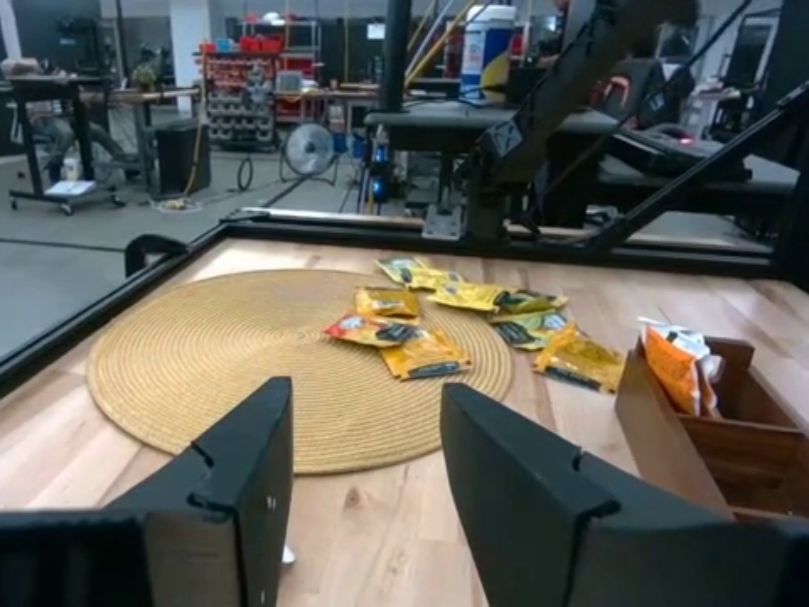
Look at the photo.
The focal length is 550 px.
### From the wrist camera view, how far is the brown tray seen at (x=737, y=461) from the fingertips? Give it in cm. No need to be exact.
31 cm

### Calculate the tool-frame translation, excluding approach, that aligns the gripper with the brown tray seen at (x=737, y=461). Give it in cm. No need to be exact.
23 cm right, then 13 cm down

